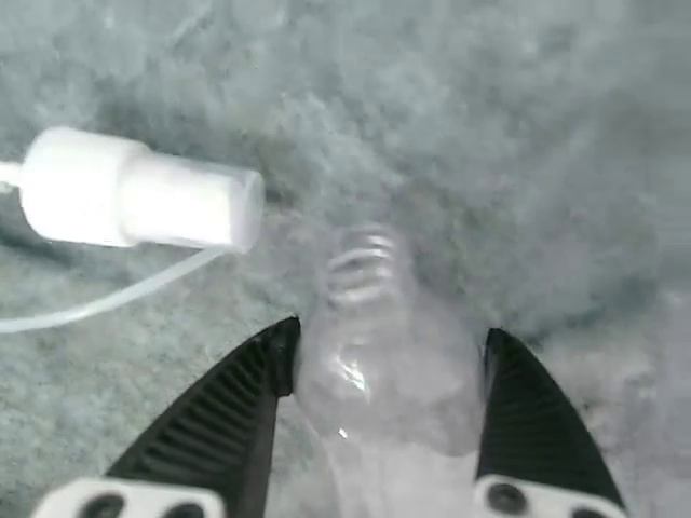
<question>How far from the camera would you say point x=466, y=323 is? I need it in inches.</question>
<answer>4.7</answer>
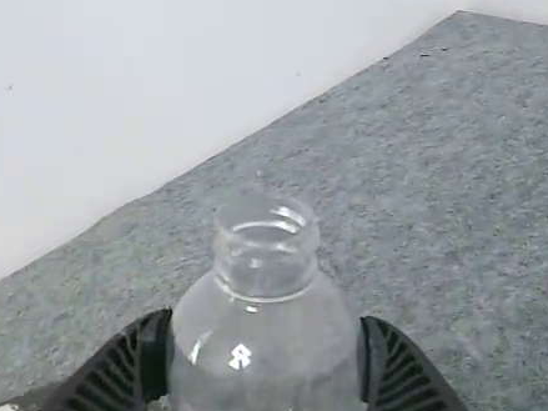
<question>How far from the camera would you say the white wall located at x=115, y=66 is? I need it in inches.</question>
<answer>18.1</answer>
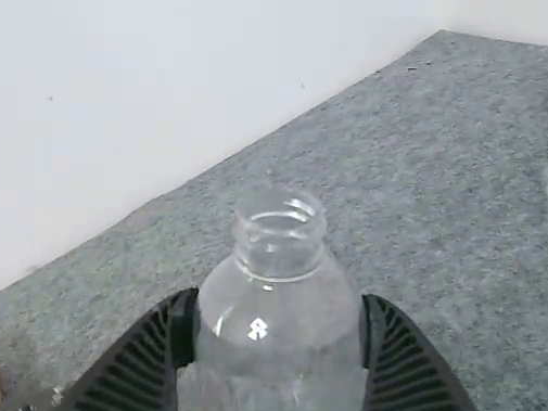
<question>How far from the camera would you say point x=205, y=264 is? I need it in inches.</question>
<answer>15.5</answer>
